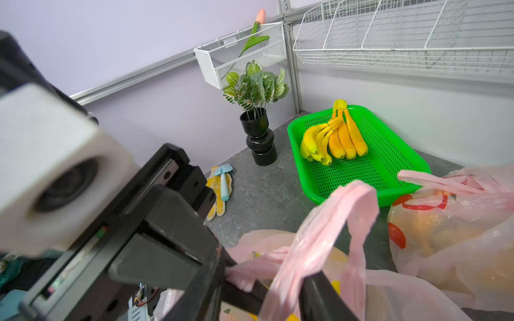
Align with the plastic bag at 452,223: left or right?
right
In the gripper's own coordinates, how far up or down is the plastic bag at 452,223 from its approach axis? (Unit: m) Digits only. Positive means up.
-0.126
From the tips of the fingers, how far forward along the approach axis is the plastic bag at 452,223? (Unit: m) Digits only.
0.148
